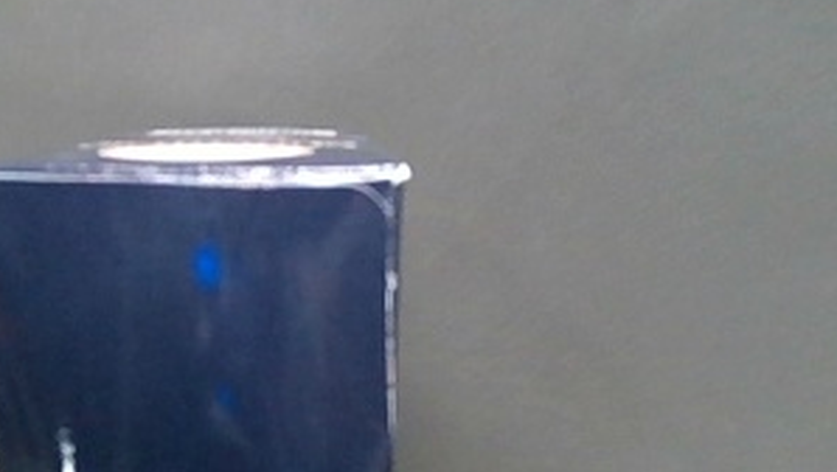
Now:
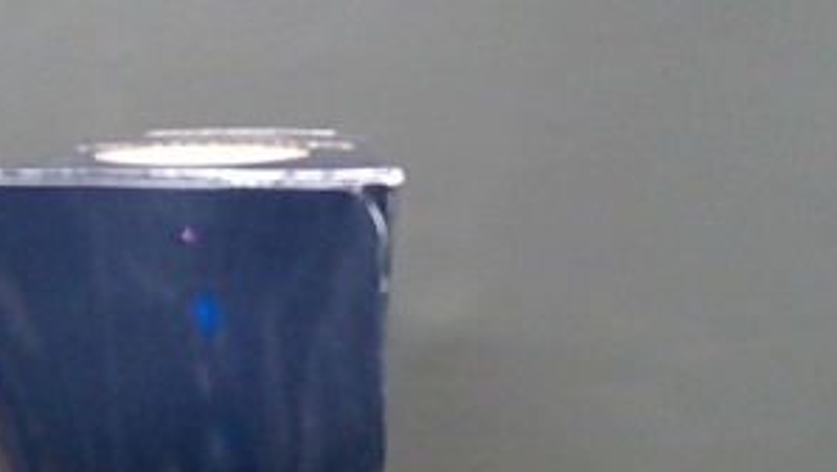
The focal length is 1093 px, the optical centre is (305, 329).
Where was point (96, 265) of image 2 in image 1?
moved
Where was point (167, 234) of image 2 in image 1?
moved
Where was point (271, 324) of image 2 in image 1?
moved
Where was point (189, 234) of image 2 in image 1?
moved
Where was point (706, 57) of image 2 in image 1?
out of view
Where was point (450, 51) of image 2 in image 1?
out of view
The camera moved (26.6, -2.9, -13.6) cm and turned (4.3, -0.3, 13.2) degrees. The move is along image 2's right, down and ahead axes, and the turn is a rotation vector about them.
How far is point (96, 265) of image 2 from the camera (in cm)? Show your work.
Match in image 1: it moved, so can't triangulate
Depth by eye: about 8.9 cm
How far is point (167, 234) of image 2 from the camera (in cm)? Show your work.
Match in image 1: it moved, so can't triangulate
Depth by eye: about 8.7 cm
